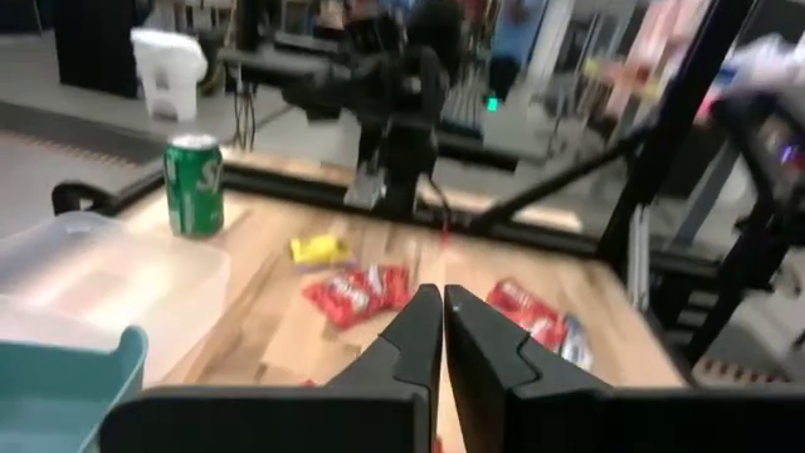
Query: left or right to line up w/ the blue bin at (63, 383)? Reply in plain English.
Result: The blue bin at (63, 383) is positioned to the gripper's left.
Query: Report the depth value at the blue bin at (63, 383). Reply in plain English.
Result: The distance from the camera to the blue bin at (63, 383) comes out to 29.7 cm.
